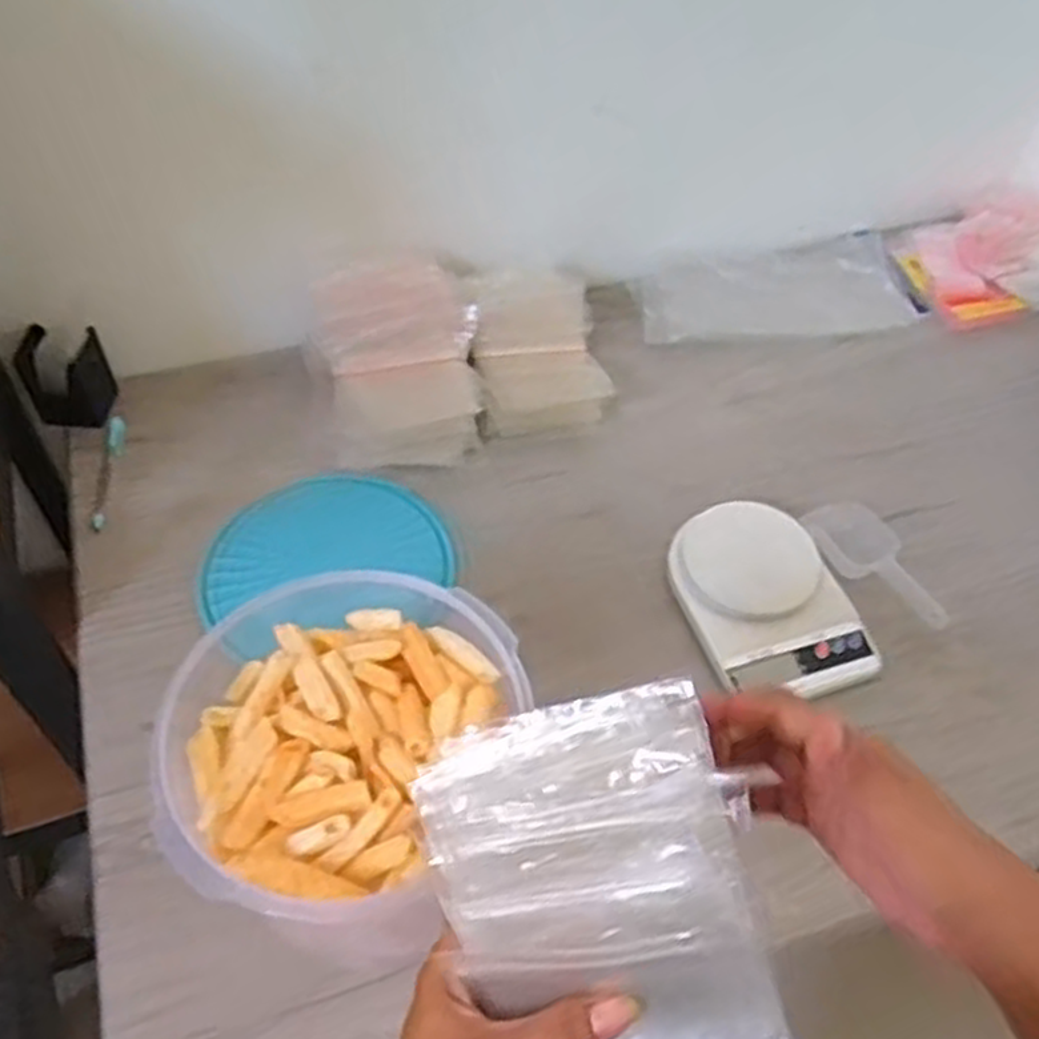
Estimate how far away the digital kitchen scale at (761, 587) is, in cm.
81.4
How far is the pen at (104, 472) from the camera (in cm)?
90.4
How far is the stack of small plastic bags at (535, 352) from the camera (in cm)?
95.4
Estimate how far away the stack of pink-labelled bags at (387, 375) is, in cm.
91.4
